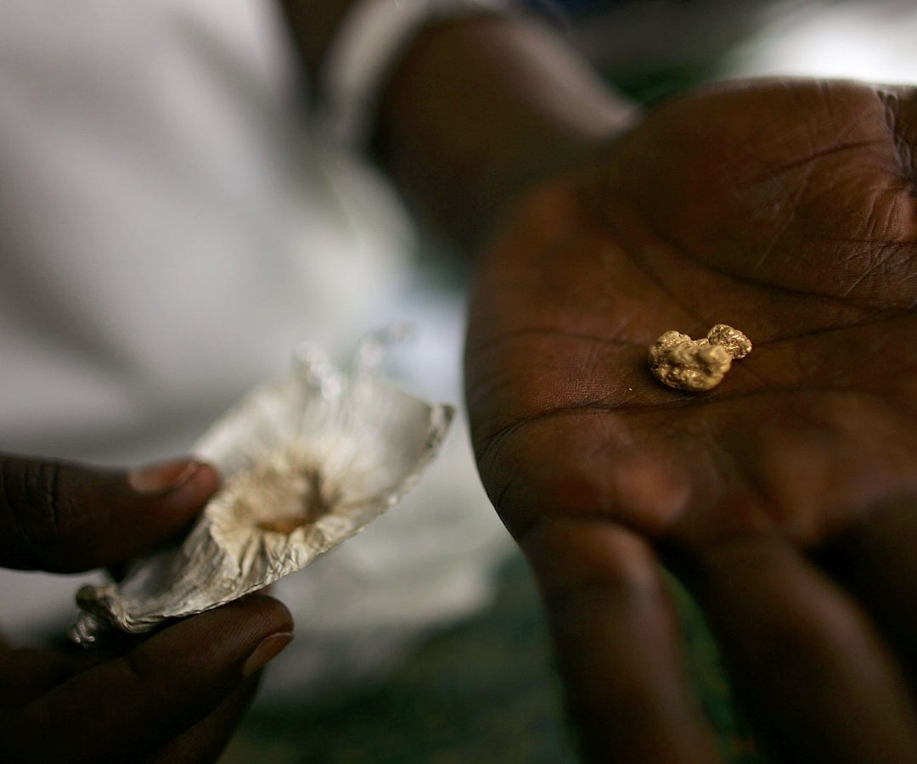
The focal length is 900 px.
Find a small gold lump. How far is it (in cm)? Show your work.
Position in the image: (697, 357)
Opposite edges: (650, 368), (750, 345)
Size in the image = sqrt((750 - 650)**2 + (368 - 345)**2) = 103 px
Actual size ~ 1.7 cm
Distance = focal length * actual size / size in the image = 900 * 1.7 / 103 = 14.9 cm
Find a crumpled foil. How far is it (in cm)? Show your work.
Position in the image: (279, 488)
Opposite edges: (79, 642), (403, 391)
Size in the image = sqrt((403 - 79)**2 + (642 - 391)**2) = 410 px
Actual size ~ 7.9 cm
Distance = focal length * actual size / size in the image = 900 * 7.9 / 410 = 17.3 cm
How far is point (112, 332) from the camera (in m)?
0.231
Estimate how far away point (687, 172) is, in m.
0.174
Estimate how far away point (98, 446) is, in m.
0.236
